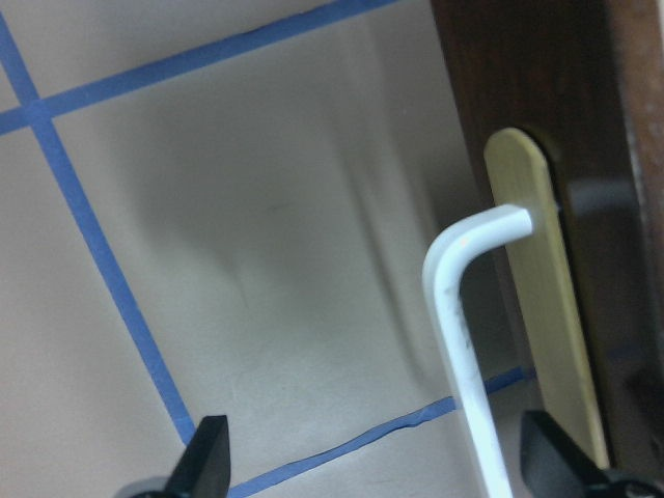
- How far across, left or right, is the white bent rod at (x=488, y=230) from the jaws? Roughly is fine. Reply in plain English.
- Approximately 4 centimeters right.
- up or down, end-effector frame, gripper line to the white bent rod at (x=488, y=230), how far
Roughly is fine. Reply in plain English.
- Around 6 centimeters up, I think.
